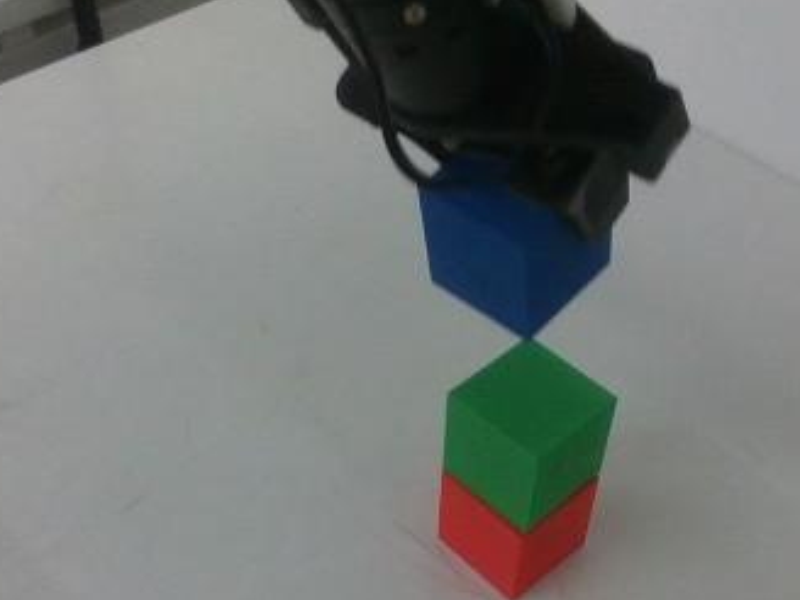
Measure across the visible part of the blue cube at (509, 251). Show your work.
Physical span ≈ 7.0 cm
Endpoints: (421, 188), (574, 297)
Apparent span = √((574 - 421)² + (297 - 188)²) = 188 px
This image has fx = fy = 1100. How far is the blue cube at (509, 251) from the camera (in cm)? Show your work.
Distance from the camera = focal length · physical span / apparent span = 1100 · 7.0 / 188 = 41.0 cm
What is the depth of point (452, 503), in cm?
49.5
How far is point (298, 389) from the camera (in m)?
0.58
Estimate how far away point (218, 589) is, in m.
0.49
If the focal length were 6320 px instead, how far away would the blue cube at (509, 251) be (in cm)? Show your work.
Distance from the camera = focal length · physical span / apparent span = 6320 · 7.0 / 188 = 235.3 cm
